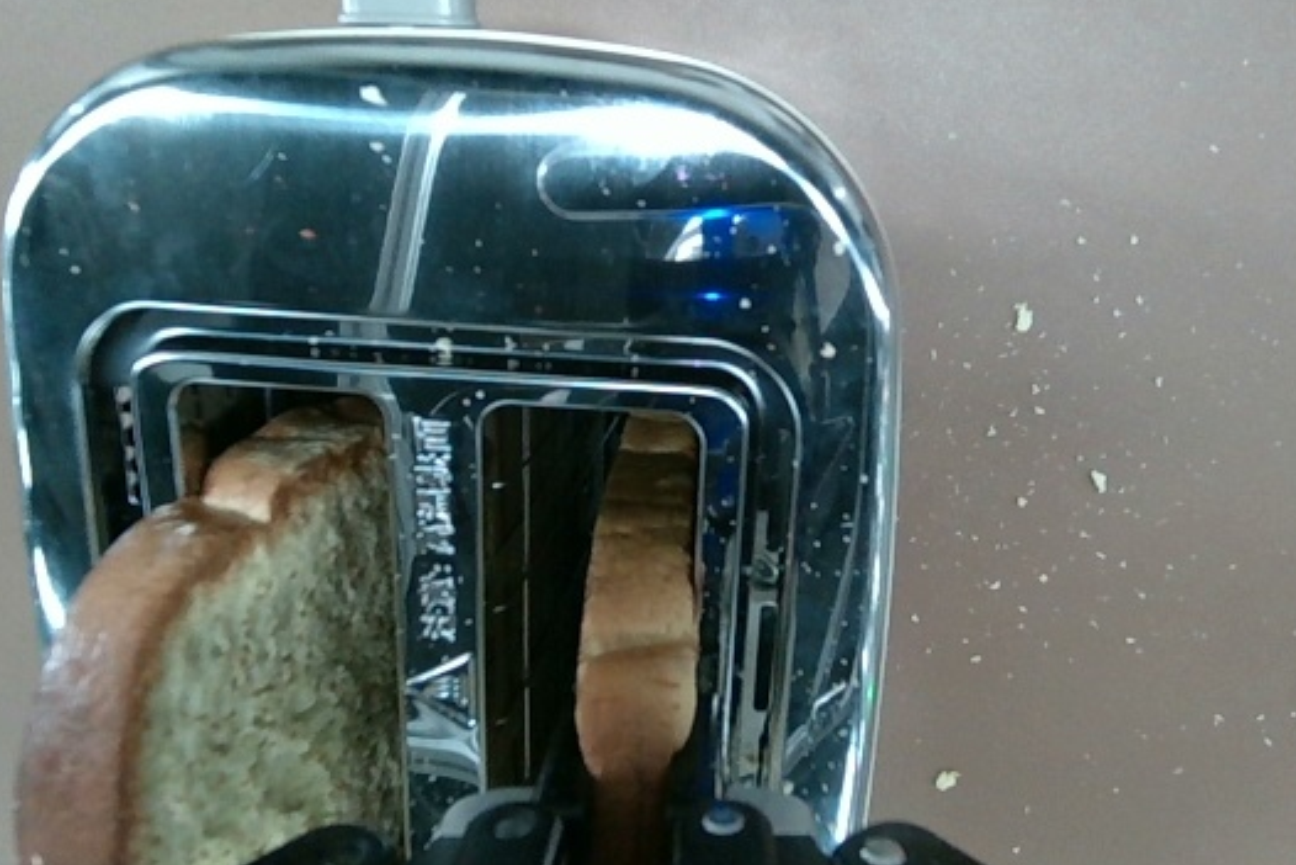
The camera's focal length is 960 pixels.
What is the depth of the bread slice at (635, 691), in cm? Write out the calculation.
Physical span ≈ 1.8 cm
Opposite edges: (575, 689), (695, 694)
Span in pixels = √((695 − 575)² + (694 − 689)²) = 120 px
Distance = focal length × physical span / span in pixels = 960 × 1.8 / 120 = 14.4 cm
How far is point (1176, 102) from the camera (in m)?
0.30
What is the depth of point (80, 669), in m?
0.13
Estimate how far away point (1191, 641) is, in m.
0.35
